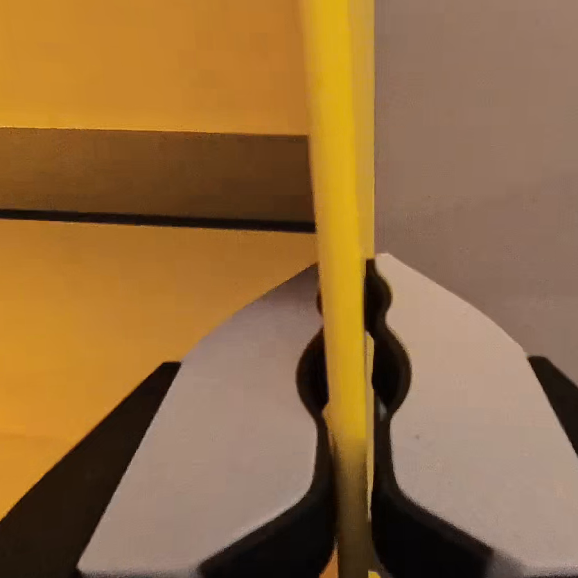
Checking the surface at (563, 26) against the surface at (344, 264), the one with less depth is the surface at (344, 264).
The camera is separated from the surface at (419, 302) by 0.11 m.
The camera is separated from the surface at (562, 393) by 0.08 m.
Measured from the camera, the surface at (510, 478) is 0.07 m away.
